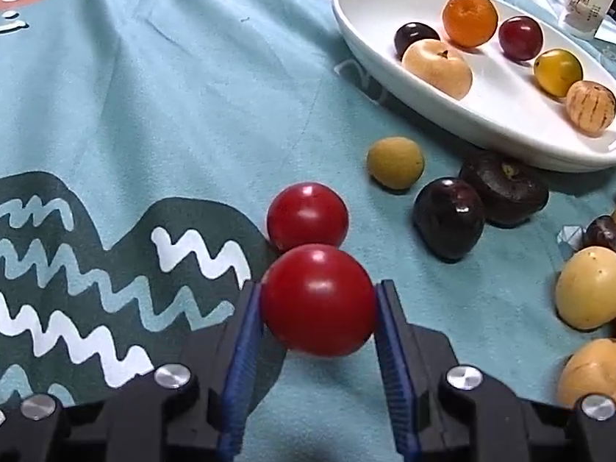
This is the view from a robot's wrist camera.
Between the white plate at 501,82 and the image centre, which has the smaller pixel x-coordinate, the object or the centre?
the centre
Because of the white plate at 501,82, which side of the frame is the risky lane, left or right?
right
